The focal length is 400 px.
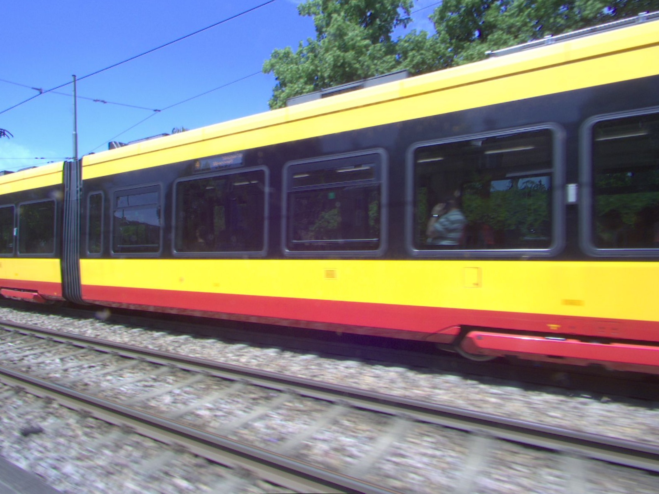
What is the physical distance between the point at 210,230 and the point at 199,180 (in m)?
3.27

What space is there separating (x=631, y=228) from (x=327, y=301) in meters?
3.25

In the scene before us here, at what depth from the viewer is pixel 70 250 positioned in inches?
329

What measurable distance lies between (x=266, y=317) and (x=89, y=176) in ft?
17.5

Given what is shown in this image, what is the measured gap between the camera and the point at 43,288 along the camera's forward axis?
898cm

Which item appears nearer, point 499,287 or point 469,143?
point 499,287

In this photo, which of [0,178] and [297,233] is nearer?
[297,233]

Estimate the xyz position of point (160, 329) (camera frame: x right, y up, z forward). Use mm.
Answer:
(-3298, -1558, 7698)

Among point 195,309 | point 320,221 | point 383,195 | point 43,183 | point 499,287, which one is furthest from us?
point 43,183

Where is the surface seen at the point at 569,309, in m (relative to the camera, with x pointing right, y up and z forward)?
(2.32, -0.59, 4.07)

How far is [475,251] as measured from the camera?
449 centimetres

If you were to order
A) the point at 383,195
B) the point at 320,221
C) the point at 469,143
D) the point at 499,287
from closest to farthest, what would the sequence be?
the point at 499,287 → the point at 469,143 → the point at 320,221 → the point at 383,195

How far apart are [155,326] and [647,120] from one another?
7.86 m

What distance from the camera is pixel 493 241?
4.52m

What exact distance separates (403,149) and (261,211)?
14.4 feet

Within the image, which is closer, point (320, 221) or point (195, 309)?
point (320, 221)

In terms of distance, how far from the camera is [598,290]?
156 inches

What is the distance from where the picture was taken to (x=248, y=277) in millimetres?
5972

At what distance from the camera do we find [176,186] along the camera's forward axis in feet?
22.1

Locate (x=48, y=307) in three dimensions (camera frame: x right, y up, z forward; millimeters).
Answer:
(-7192, -1492, 9907)

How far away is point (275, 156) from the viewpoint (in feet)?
18.8

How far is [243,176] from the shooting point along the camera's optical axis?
19.9 ft

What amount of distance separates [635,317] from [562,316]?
561mm
